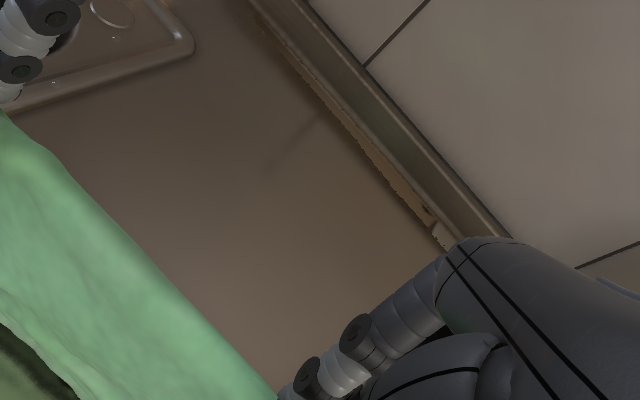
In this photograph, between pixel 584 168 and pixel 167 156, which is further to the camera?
pixel 584 168

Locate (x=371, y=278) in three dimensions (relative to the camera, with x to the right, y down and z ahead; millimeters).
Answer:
(43, 65, 379)

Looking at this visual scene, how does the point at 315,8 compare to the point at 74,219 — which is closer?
the point at 74,219

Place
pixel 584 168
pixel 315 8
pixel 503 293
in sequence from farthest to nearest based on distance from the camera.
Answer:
pixel 315 8
pixel 584 168
pixel 503 293

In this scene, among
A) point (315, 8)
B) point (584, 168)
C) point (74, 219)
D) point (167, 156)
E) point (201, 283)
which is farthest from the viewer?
point (315, 8)

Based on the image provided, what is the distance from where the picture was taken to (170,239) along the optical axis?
28.6 centimetres

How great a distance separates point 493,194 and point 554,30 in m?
0.164

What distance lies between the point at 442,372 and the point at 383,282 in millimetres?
316

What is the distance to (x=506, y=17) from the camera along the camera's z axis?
0.394 metres

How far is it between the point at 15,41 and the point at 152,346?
9.4 cm

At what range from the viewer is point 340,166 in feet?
1.409

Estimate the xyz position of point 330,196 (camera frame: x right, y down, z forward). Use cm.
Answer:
(0.9, -0.3, 39.9)

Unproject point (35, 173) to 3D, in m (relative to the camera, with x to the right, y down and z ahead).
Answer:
(-0.080, -0.007, 0.129)

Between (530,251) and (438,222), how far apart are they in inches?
15.55

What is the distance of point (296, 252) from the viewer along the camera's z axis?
343 mm

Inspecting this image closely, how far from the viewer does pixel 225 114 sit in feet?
1.217

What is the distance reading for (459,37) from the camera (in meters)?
0.419

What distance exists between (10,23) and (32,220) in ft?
0.183

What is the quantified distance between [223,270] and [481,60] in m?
0.299

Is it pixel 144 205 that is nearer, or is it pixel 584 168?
pixel 144 205

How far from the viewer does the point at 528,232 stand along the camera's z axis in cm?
47.5

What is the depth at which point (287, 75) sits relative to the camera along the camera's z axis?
45.1cm

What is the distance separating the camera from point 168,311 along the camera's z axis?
13.1 centimetres
